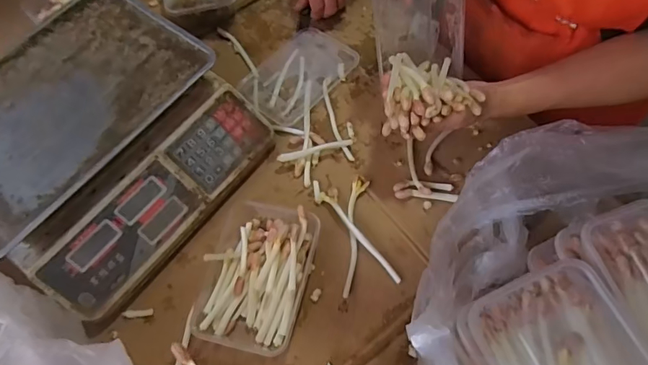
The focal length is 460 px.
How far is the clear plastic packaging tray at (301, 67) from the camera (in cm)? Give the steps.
Endpoints: (259, 111), (337, 39)
True size ≈ 15.1 cm
Size in pixels = √((337 - 259)² + (111 - 39)²) = 106 px
Distance from the camera = focal length × true size / size in pixels = 460 × 15.1 / 106 = 65.5 cm
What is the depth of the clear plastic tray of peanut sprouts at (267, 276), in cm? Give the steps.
Endpoints: (274, 205), (238, 350)
True size ≈ 17.5 cm
Size in pixels = √((274 - 238)² + (350 - 205)²) = 149 px
Distance from the camera = focal length × true size / size in pixels = 460 × 17.5 / 149 = 54.0 cm
